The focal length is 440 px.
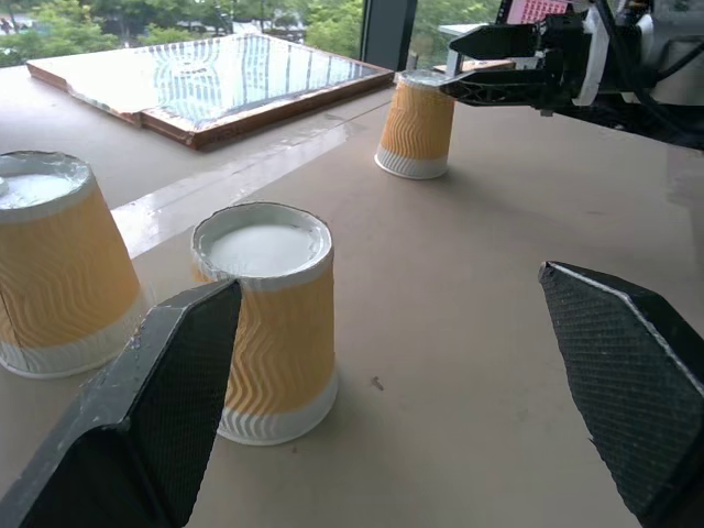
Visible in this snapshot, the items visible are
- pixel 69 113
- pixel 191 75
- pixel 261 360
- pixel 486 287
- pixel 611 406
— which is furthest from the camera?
pixel 191 75

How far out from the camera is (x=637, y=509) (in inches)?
2.69

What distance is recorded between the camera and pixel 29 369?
20.0 centimetres

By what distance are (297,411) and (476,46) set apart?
330 mm

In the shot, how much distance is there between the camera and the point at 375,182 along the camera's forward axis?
0.405m

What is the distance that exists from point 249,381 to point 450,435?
9.7 cm

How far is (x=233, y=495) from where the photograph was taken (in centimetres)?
17.0

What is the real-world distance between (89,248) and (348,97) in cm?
48.3

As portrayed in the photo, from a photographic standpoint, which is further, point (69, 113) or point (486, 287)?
point (69, 113)

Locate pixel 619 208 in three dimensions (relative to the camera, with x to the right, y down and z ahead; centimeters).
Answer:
(25.5, -5.6, 41.0)

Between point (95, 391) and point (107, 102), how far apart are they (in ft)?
1.656

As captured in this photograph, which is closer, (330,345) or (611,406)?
(611,406)

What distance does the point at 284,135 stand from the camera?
0.469 metres

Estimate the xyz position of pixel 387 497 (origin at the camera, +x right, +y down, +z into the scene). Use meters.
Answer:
(0.014, 0.094, 0.175)

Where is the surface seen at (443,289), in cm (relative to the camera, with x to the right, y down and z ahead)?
(6.0, 1.6, 28.6)

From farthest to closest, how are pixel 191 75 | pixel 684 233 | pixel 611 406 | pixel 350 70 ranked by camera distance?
pixel 350 70, pixel 191 75, pixel 684 233, pixel 611 406

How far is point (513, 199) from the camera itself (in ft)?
1.319

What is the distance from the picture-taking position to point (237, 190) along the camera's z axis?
1.203 feet

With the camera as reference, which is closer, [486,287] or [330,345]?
[330,345]

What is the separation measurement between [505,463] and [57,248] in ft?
0.699

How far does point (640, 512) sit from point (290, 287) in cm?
11.4

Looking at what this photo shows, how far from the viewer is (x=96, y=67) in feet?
1.797

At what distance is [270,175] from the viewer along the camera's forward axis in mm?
394
